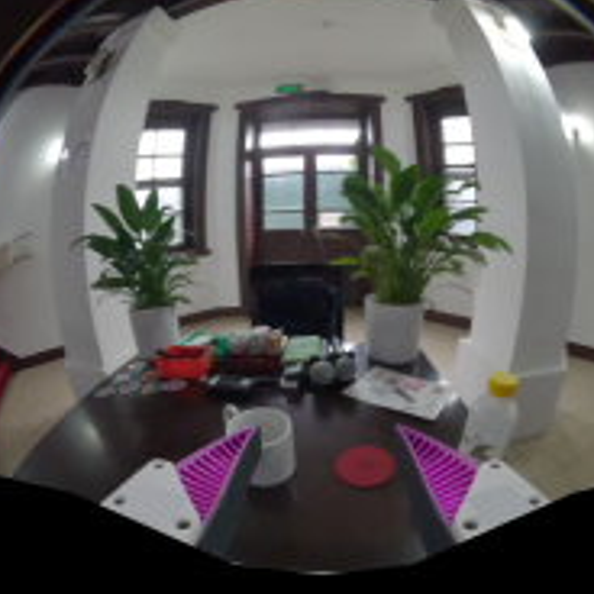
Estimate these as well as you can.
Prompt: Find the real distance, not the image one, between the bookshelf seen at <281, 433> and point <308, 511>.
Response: There isn't a bookshelf in this view.

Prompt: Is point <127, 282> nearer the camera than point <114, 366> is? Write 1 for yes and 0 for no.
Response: 1

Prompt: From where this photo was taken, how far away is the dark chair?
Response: It's roughly 1.15 m from the lens.

